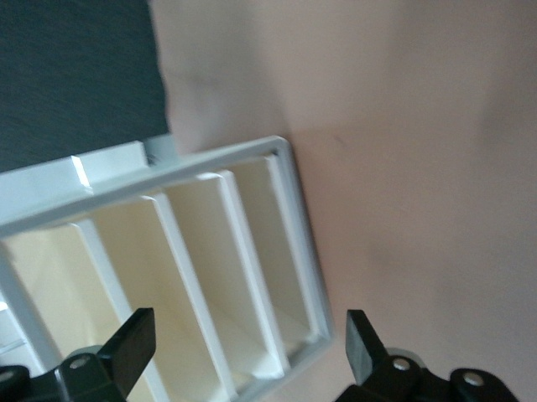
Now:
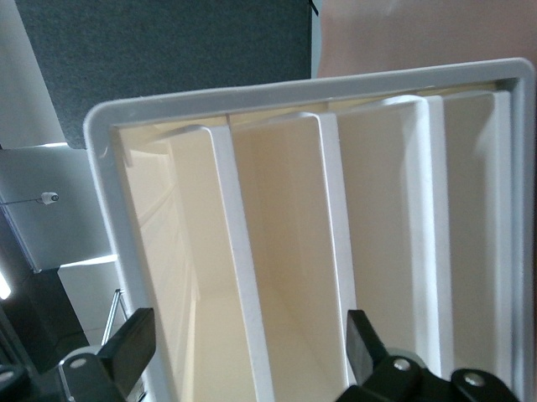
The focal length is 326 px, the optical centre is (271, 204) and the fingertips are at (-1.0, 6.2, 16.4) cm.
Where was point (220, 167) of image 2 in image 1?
[89, 247]
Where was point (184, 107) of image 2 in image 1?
[51, 216]
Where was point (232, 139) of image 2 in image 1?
[95, 225]
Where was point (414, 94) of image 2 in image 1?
[213, 172]
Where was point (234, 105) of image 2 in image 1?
[89, 206]
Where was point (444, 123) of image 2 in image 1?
[236, 187]
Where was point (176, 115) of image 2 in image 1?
[47, 221]
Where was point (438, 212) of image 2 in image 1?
[247, 241]
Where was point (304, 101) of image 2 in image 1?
[140, 191]
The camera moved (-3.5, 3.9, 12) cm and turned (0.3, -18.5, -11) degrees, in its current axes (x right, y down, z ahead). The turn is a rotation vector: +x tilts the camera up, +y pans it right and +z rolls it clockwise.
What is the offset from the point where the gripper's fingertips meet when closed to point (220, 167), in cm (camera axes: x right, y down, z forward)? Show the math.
Same point in image 1: (89, 247)
Lens distortion: small
With the camera's turn undone = (89, 247) rotated by (-0.3, 18.5, 11) degrees = (205, 222)
Shift in y = 222 - 167 = 55 px
Pixels from centre = 222 - 204 = 18 px
Depth = (focal length * move down - pixels from centre * move ahead) / shift = (326 * 3.9 - 18 * 12) / 55 = (1271.4 - 216) / 55 = 1055.4 / 55 = 19.2 cm
Right of the camera = (x - centre x) * depth / focal length = (220 - 271) * 19.2 / 326 = -3.0 cm
Down from the camera = (y - centre y) * depth / focal length = (167 - 204) * 19.2 / 326 = -2.2 cm
From the fingertips = (right, down, depth) - fingertips = (-3.0, -2.2, 19.2) - (-1.0, 6.2, 16.4) = (-2.0, -8.4, 2.8) cm
Between the fingers? no
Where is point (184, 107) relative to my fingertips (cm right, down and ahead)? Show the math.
Same point in image 1: (51, 216)
Lens distortion: small
With the camera's turn undone = (51, 216) rotated by (-0.3, 18.5, 11) degrees = (181, 189)
Shift in y = 189 - 107 = 82 px
Pixels from centre = 189 - 204 = -15 px
Depth = (focal length * move down - pixels from centre * move ahead) / shift = (326 * 3.9 - (-15) * 12) / 82 = (1271.4 - (-180)) / 82 = 1451.4 / 82 = 17.7 cm
Right of the camera = (x - centre x) * depth / focal length = (184 - 271) * 17.7 / 326 = -4.7 cm
Down from the camera = (y - centre y) * depth / focal length = (107 - 204) * 17.7 / 326 = -5.3 cm
From the fingertips = (right, down, depth) - fingertips = (-4.7, -5.3, 17.7) - (-1.0, 6.2, 16.4) = (-3.7, -11.5, 1.3) cm
Between the fingers? no
